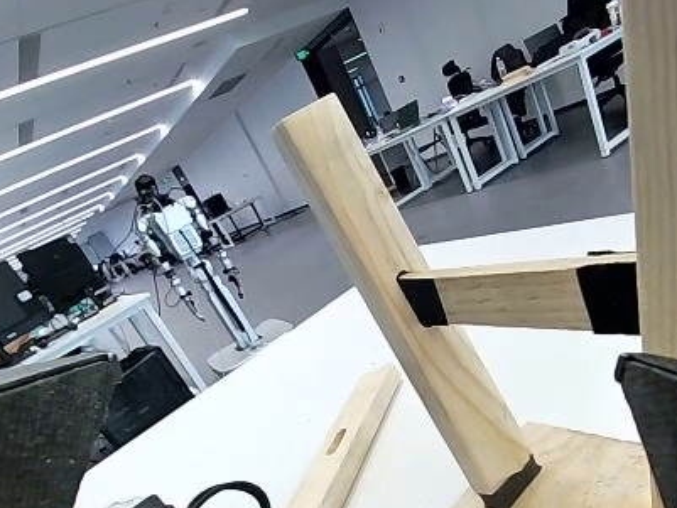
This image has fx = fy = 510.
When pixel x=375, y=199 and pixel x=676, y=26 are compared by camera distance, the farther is pixel x=375, y=199.
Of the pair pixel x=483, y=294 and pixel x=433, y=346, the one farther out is pixel x=433, y=346.
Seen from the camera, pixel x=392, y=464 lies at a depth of 36 cm.
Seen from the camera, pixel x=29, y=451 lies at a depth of 7 cm.
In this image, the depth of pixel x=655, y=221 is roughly 13 cm.
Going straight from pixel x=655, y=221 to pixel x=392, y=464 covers 29 cm.
